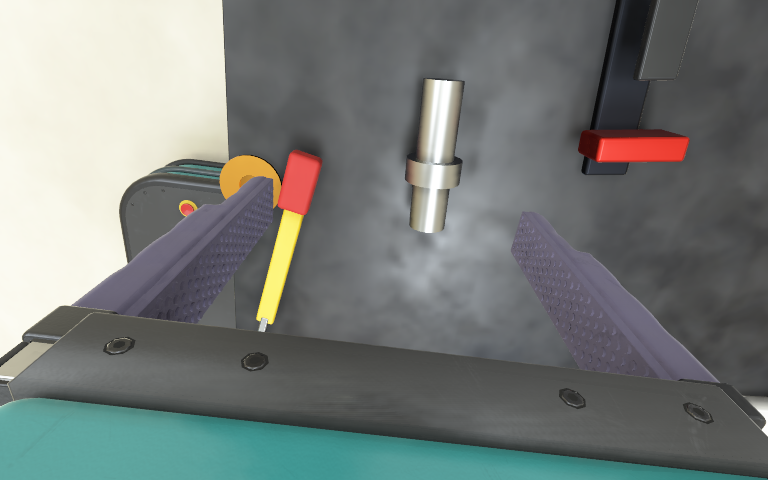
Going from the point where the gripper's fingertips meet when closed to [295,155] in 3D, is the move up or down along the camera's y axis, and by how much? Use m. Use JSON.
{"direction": "up", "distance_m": 0.054}

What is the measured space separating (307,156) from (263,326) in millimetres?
188

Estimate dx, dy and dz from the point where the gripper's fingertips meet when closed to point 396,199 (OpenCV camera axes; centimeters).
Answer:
(0.5, -2.3, 14.0)

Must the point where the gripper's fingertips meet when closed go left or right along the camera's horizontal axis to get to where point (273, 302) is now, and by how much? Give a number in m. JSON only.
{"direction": "left", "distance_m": 0.115}

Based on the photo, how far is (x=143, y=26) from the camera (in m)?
1.081

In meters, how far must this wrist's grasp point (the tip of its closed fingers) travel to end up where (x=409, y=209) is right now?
0.145

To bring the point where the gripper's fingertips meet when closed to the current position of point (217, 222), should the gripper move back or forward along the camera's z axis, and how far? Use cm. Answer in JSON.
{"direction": "back", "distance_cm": 6.3}

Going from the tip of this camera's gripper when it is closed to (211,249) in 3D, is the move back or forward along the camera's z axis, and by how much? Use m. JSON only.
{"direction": "back", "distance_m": 0.075}

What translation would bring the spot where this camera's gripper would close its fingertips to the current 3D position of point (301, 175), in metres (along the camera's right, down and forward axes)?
(-0.072, -0.039, 0.107)

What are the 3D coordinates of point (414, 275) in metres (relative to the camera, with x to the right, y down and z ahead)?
(0.029, 0.034, 0.380)

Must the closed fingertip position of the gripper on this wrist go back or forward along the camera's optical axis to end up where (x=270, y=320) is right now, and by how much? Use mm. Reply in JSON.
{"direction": "forward", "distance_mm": 190}

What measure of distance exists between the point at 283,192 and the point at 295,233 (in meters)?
0.048

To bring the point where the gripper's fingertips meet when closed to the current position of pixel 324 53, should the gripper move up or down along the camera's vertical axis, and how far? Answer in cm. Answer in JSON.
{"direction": "up", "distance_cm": 12.9}

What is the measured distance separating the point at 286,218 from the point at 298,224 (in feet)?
0.038

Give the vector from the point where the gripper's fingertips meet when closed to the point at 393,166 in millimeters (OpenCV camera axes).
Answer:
(2, -50, 127)

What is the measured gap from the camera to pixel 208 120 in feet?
3.884

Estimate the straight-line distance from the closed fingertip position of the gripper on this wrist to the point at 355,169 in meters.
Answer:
0.141

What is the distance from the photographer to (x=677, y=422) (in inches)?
2.78

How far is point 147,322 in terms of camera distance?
0.251 feet

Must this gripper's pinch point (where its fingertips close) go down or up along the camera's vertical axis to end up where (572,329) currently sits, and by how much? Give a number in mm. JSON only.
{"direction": "down", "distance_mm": 45}
